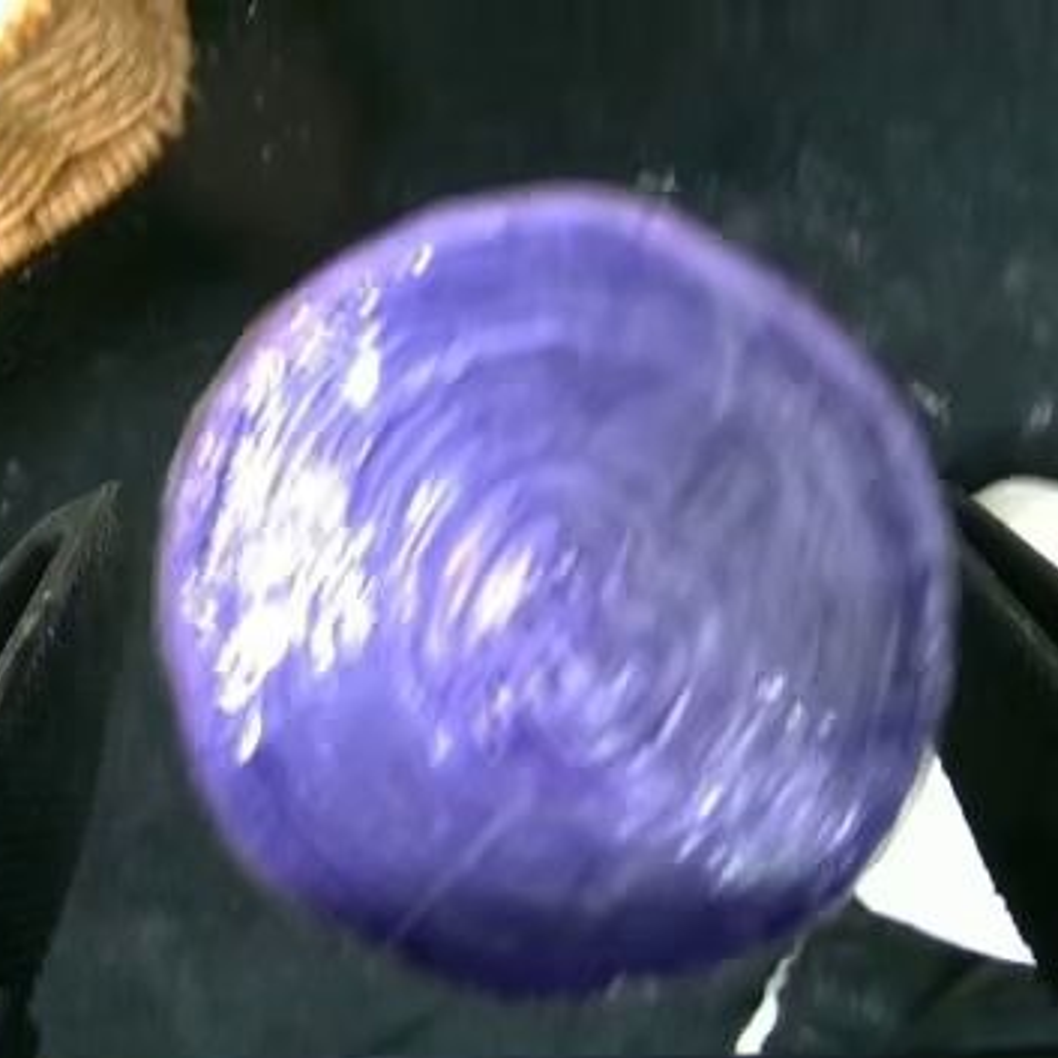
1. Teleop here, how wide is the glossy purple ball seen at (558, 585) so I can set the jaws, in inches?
2.4 inches.
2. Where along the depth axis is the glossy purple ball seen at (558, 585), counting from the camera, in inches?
2.8 inches.
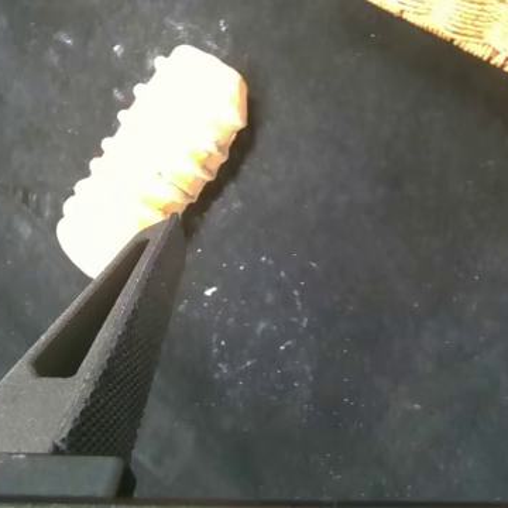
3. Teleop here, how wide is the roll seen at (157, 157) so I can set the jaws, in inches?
2.6 inches.
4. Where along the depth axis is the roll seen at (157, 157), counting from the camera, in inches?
10.4 inches.
